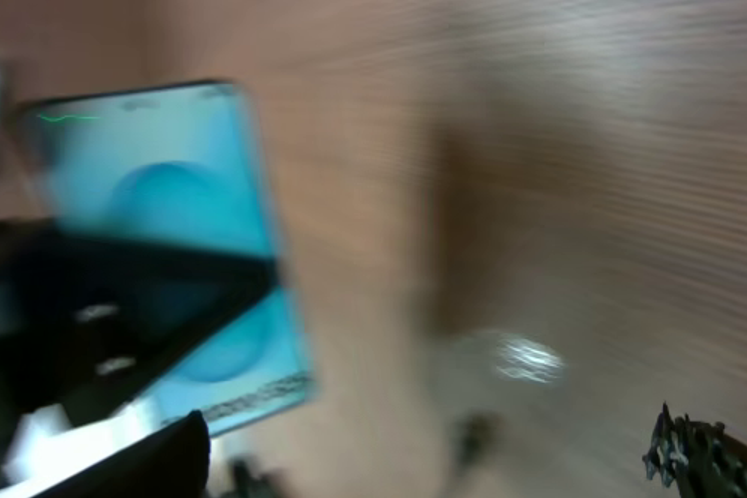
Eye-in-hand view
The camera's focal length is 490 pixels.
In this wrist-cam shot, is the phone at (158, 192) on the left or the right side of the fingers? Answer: left
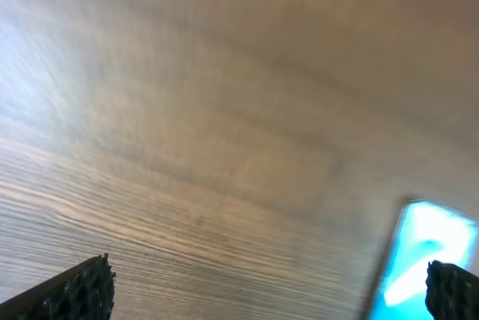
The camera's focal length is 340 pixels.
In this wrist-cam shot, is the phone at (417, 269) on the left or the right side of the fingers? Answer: right
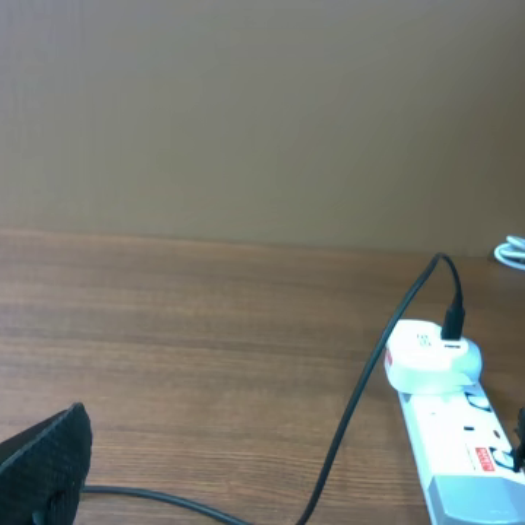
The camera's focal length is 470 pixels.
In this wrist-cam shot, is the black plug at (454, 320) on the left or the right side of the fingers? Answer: right
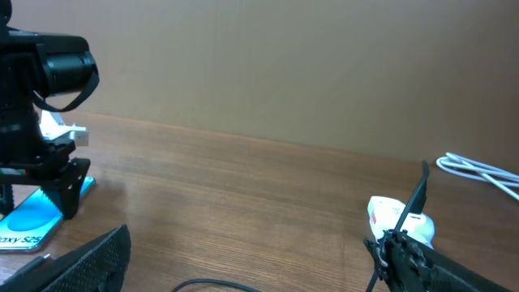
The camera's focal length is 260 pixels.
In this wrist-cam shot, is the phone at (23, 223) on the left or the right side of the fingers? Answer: left
